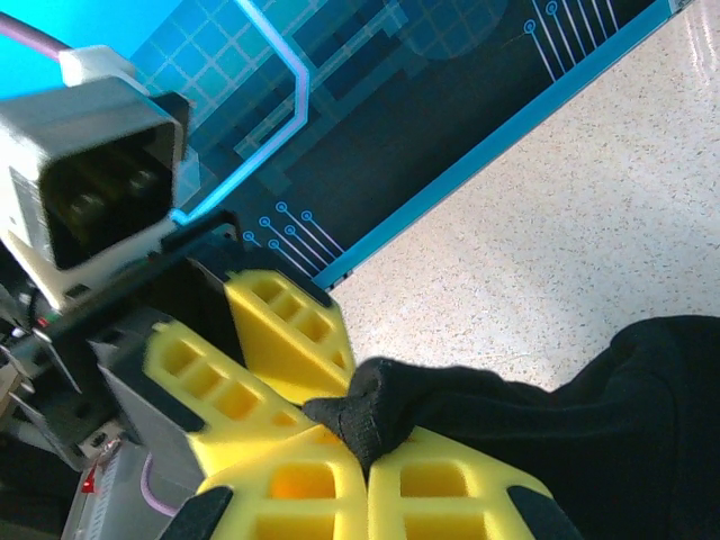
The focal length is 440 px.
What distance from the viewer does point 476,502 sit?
59 mm

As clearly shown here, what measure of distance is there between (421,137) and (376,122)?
0.255ft

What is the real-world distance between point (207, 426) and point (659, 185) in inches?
19.25

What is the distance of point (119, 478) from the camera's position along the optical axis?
74.5 cm

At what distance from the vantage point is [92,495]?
30.19 inches

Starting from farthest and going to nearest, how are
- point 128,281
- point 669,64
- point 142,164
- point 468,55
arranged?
point 468,55 → point 669,64 → point 128,281 → point 142,164

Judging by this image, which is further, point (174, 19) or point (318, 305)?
point (174, 19)

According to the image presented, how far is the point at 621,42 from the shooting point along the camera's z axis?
63.2 centimetres

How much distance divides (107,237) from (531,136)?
1.975ft

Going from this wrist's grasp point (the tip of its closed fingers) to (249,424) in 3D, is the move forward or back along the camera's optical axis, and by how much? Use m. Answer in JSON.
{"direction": "forward", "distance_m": 0.030}

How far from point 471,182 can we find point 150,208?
1.817ft

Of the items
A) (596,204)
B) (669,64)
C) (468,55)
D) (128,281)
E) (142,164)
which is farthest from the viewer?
(468,55)

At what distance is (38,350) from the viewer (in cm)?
13.7

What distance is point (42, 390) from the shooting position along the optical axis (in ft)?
0.463

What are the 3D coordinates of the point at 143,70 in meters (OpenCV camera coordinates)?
(-0.277, -0.259, 0.553)

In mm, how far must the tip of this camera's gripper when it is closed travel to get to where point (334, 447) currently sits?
19

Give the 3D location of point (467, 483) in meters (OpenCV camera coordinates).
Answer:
(0.016, 0.032, 0.067)

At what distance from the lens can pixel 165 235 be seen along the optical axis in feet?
0.574

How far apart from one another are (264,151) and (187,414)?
574 millimetres

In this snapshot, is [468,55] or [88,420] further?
[468,55]

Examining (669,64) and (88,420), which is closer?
(88,420)

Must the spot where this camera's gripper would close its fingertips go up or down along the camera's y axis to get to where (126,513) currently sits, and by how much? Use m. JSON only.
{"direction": "down", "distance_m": 0.334}

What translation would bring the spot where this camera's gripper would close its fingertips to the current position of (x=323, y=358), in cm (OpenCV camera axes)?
(-1.4, -0.7, 5.4)

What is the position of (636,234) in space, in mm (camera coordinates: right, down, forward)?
(266, -39, 424)

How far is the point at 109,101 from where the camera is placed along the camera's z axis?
116mm

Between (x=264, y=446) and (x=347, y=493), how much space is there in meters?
0.064

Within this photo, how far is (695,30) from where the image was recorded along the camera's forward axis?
0.538 m
